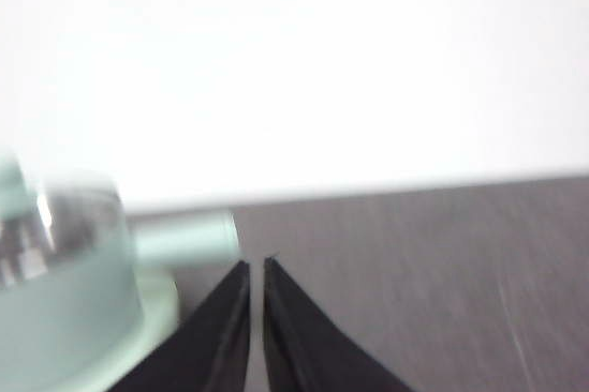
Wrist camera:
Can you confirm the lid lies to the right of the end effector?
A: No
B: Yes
A
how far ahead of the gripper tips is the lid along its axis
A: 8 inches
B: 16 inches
A
